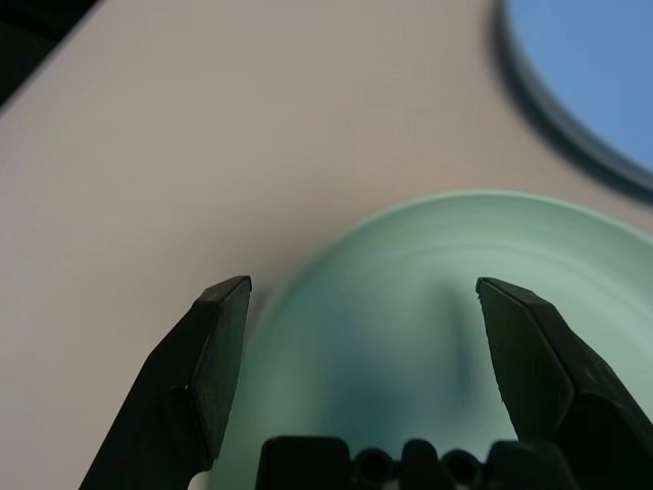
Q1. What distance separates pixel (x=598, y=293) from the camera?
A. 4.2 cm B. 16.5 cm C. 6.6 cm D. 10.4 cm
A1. B

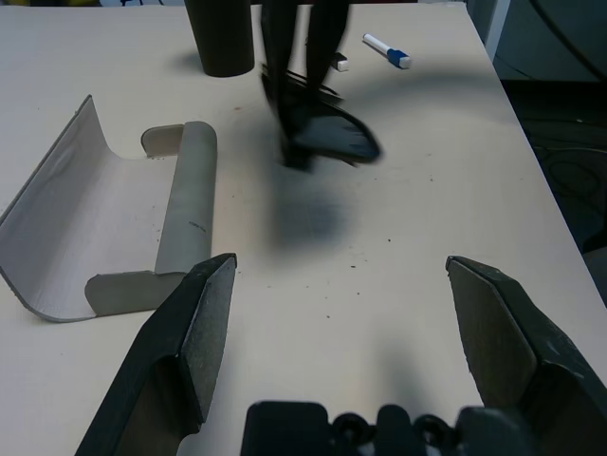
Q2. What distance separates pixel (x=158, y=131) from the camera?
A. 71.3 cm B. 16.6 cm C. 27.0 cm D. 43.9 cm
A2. C

